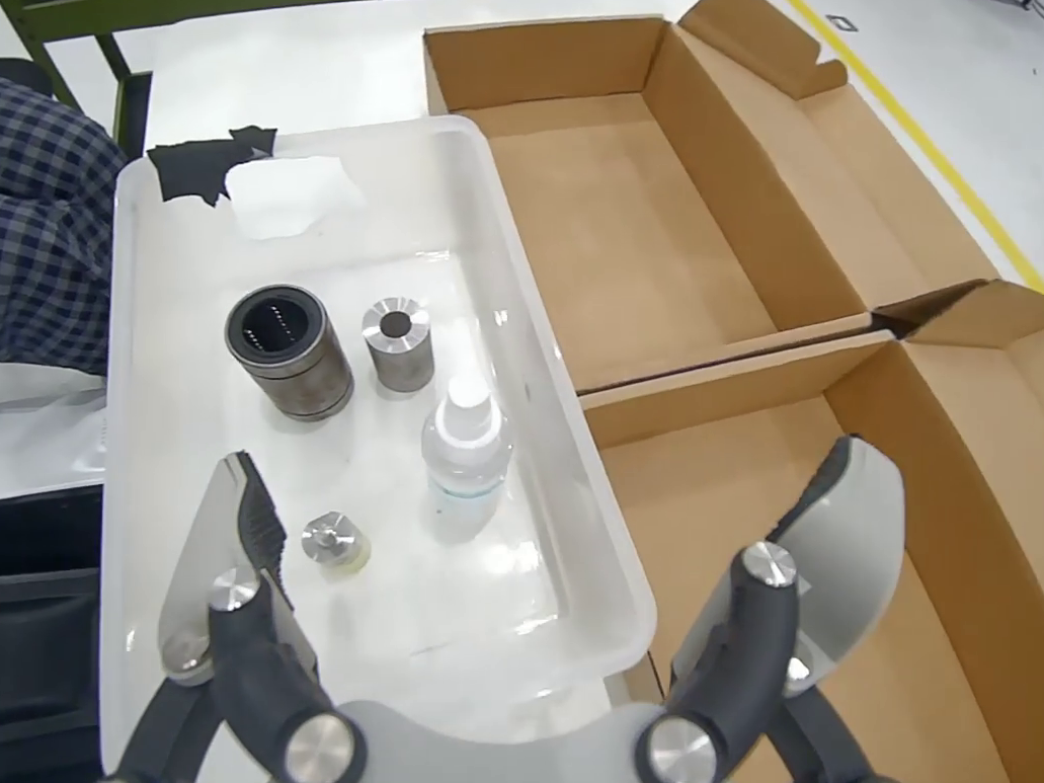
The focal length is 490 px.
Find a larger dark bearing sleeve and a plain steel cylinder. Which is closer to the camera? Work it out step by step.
Larger dark bearing sleeve: pixel (291, 351), depth ≈ 24.3 cm
Plain steel cylinder: pixel (397, 341), depth ≈ 27.4 cm
Compare the depths: 24.3 < 27.4
Answer: larger dark bearing sleeve
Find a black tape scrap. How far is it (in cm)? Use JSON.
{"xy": [205, 165], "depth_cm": 25.8}
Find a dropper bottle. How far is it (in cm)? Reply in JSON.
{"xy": [467, 454], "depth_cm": 19.3}
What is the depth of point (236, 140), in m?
0.252
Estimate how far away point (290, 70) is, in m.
0.429
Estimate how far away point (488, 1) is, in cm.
49.7
